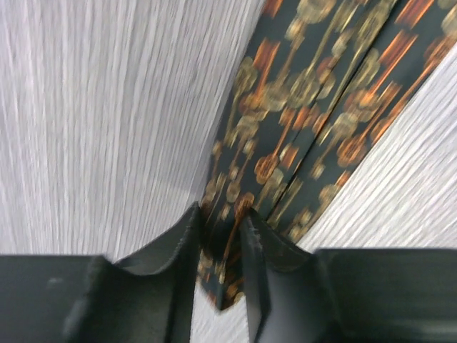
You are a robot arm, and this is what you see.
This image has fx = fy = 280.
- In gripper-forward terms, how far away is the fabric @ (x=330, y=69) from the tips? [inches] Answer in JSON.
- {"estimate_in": 0.5}
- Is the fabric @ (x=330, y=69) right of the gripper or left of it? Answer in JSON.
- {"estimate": "right"}
